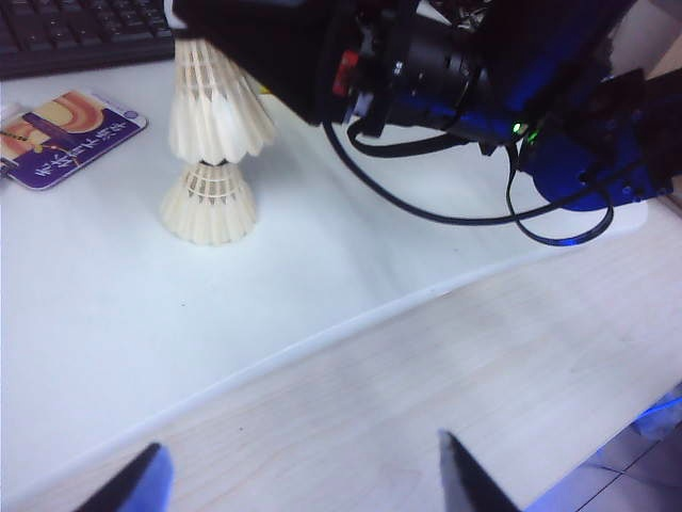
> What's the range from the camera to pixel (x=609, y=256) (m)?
0.523 m
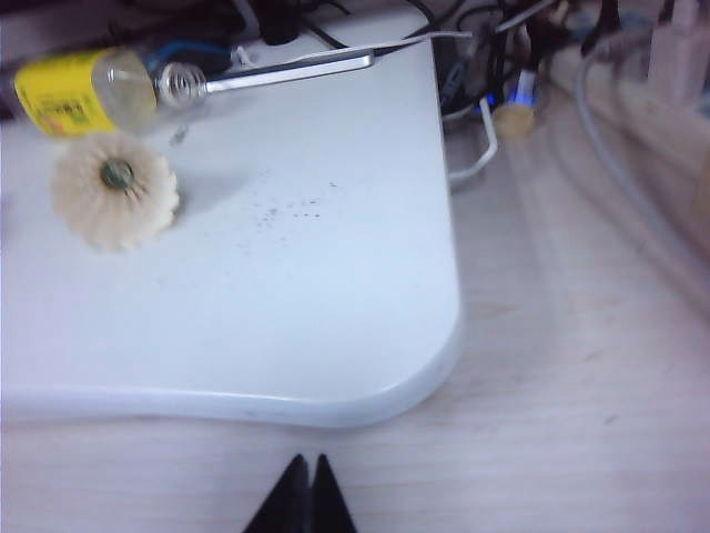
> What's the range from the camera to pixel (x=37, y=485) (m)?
0.252 m
